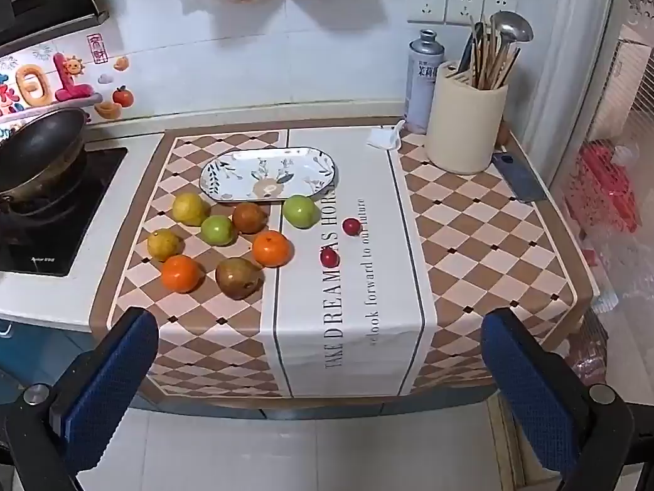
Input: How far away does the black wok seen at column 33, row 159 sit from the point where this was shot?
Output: Roughly 30.4 inches
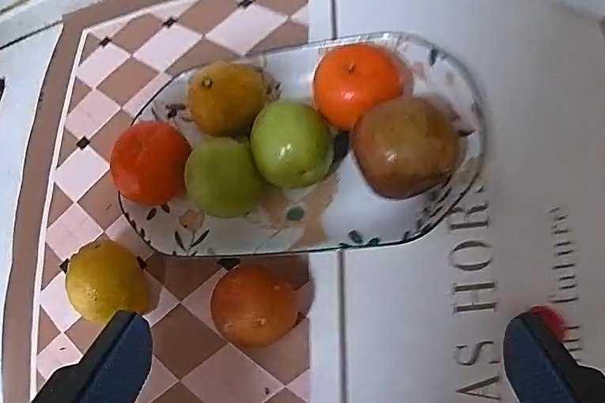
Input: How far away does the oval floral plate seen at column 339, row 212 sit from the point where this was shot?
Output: Roughly 12.8 inches
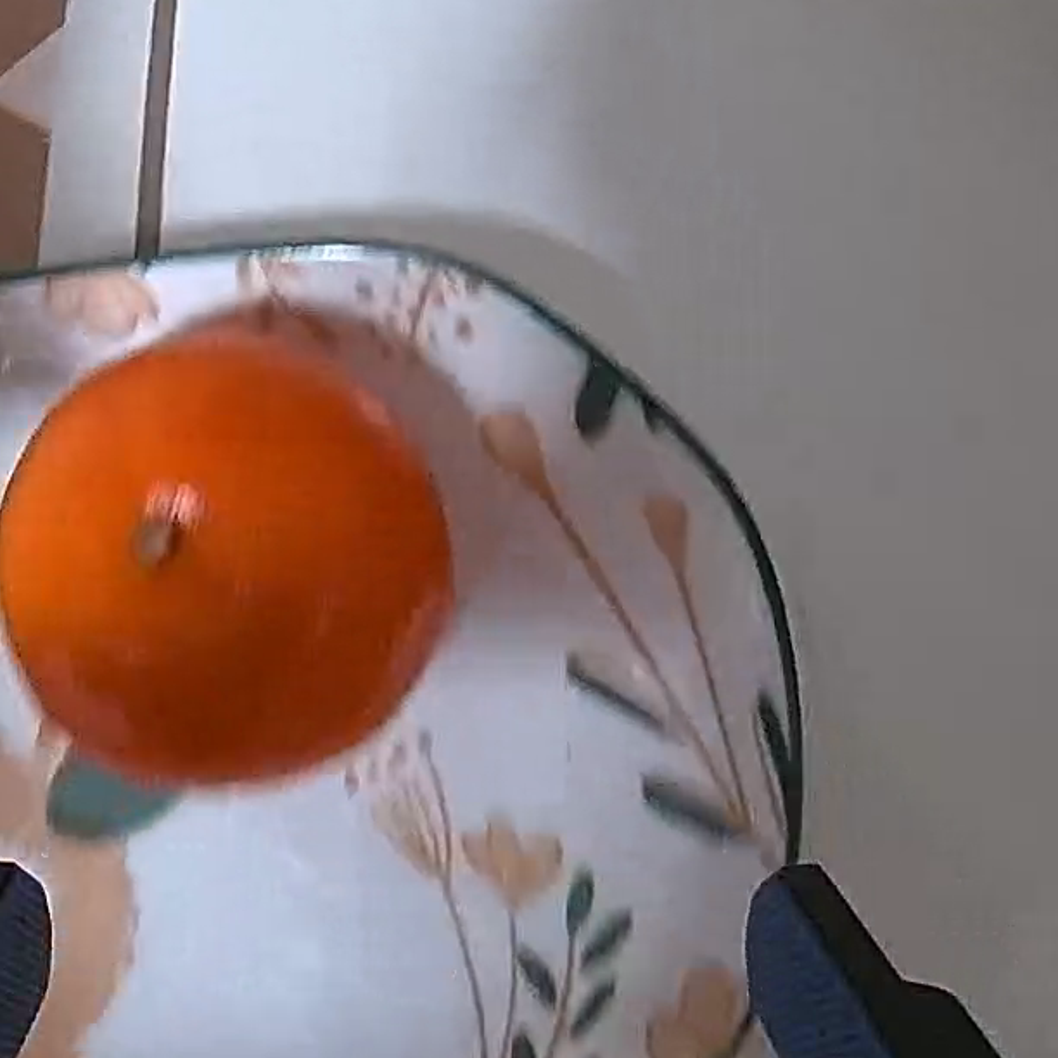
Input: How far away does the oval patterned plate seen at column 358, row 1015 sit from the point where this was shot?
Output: Roughly 6.3 inches
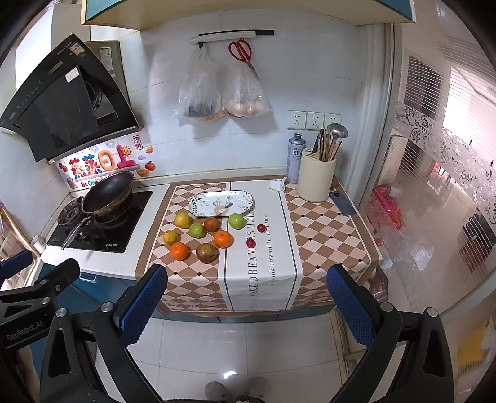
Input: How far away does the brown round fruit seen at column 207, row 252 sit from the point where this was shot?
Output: Roughly 22.7 inches
